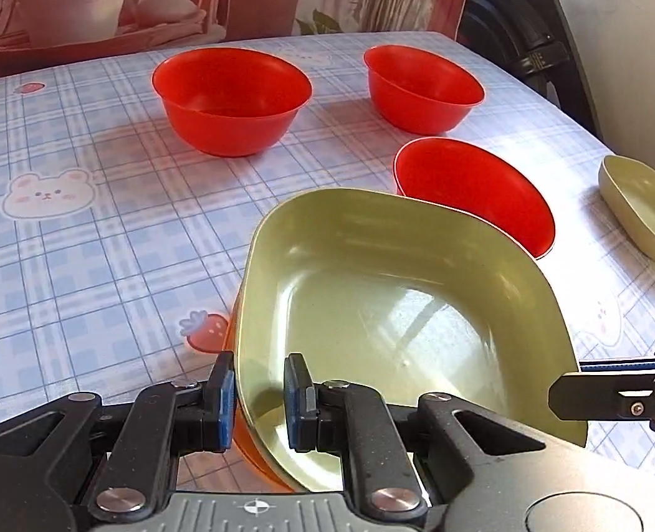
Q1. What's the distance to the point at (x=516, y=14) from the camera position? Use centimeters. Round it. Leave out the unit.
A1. 82

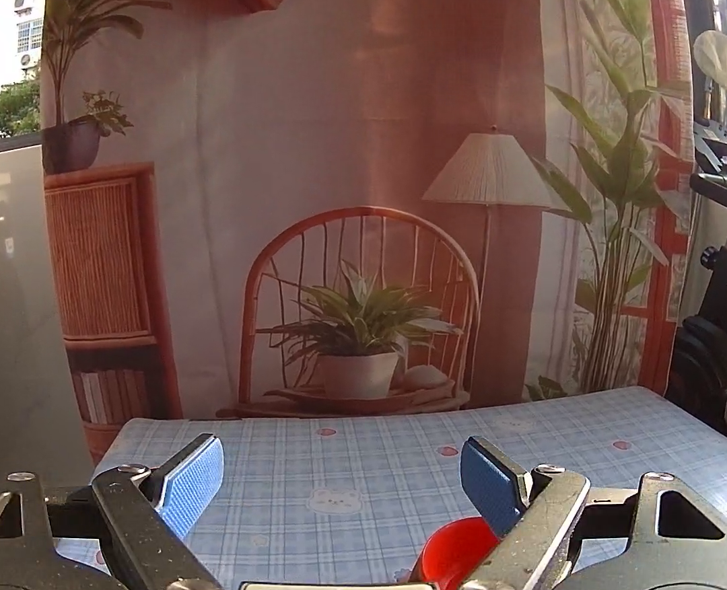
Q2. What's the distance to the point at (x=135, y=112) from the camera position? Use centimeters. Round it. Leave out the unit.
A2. 71

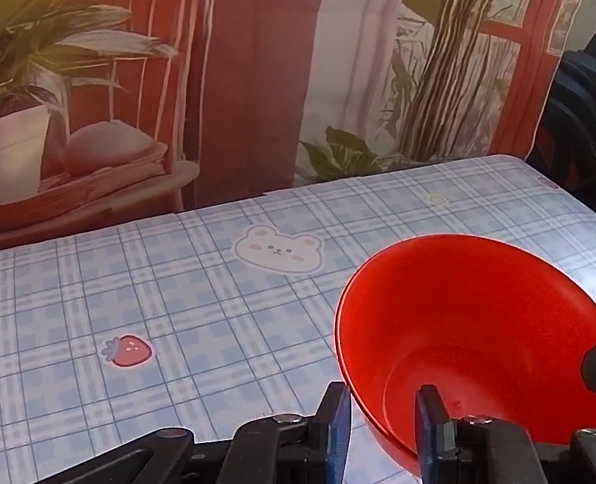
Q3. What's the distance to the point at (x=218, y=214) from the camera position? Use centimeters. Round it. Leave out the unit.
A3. 44

